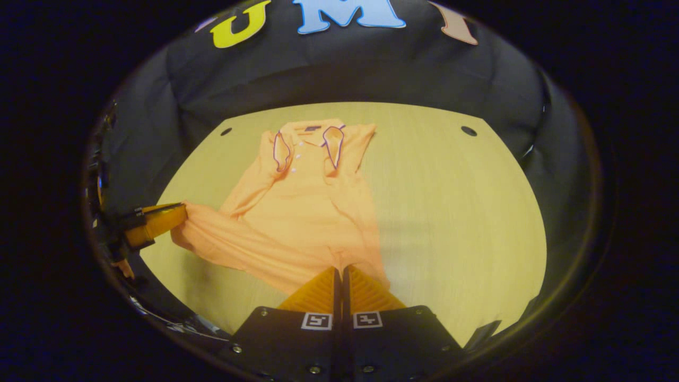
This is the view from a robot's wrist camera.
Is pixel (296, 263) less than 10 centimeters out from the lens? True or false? False
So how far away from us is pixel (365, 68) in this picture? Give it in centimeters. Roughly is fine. It's 38 centimeters away.
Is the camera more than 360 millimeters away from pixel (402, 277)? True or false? False
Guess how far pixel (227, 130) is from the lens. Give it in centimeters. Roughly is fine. Roughly 51 centimeters from the viewpoint.
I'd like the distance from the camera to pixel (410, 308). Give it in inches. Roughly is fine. I'd estimate 3 inches.
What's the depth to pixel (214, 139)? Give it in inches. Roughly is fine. I'd say 20 inches.
